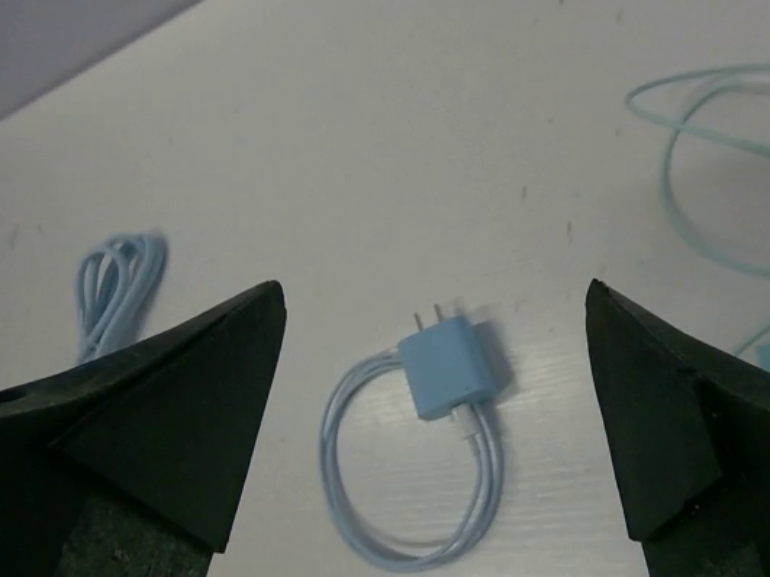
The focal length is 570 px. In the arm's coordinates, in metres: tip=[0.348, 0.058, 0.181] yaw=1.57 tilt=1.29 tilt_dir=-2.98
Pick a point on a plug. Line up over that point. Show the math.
Plug: at (450, 367)
Spot straight below the gripper: (605, 372)
Offset right in the image ≈ -0.077 m
Offset up in the image ≈ 0.004 m
Image right, in the arm's axes = (cos(yaw), sin(yaw)) = (cos(1.57), sin(1.57)) = (0.001, 1.000)
Image up, in the arm's axes = (-sin(yaw), cos(yaw)) = (-1.000, 0.001)
Move = offset right × image right + offset up × image up = -0.077 × (0.001, 1.000) + 0.004 × (-1.000, 0.001) = (-0.004, -0.077) m
Goal = tip + move = (0.348, 0.058) + (-0.004, -0.077) = (0.344, -0.019) m
Length of the move = √((-0.004)² + (-0.077)²) = 0.077 m
Lined up to begin with (within 0.02 m)? 0.077 ≥ 0.02, so no
